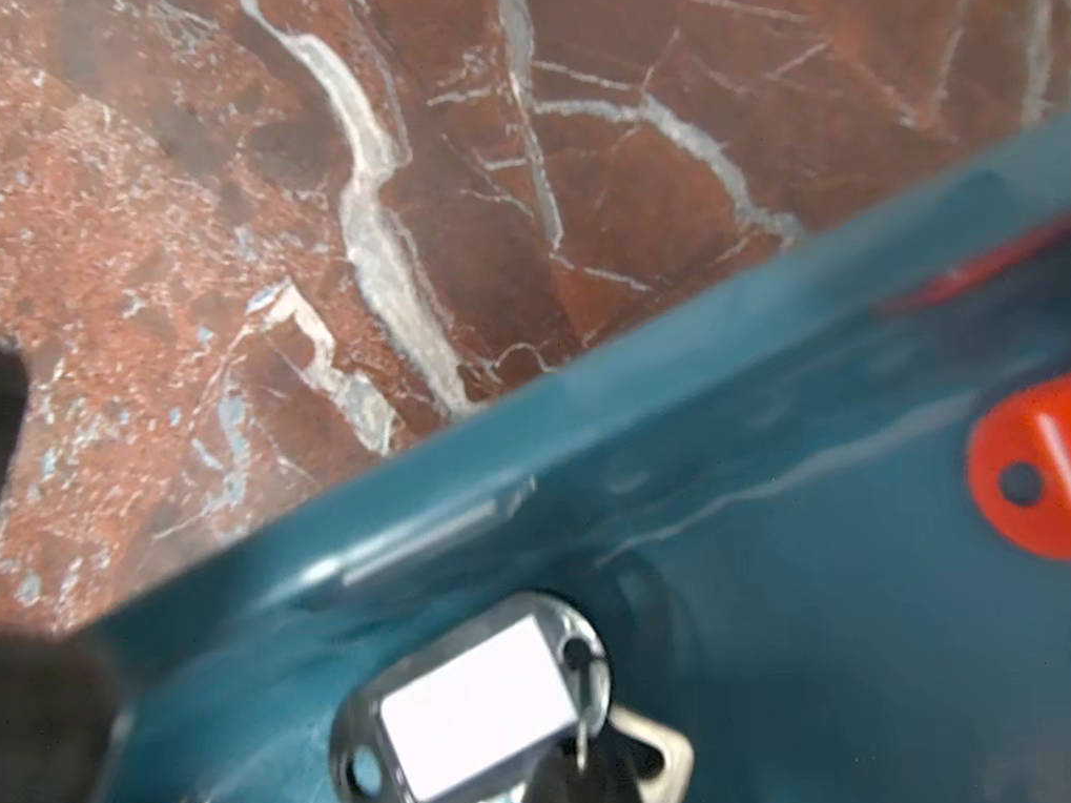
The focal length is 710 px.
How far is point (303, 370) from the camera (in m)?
0.125
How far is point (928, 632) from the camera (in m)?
0.100
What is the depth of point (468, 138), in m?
0.123
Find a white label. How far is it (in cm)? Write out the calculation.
Pixel: (490, 703)
Opposite edges: (394, 753), (557, 667)
Size in pixels = √((557 − 394)² + (753 − 667)²) = 184 px
Real size ≈ 2.6 cm
Depth = focal length × real size ÷ size in pixels = 710 × 2.6 ÷ 184 = 10.0 cm
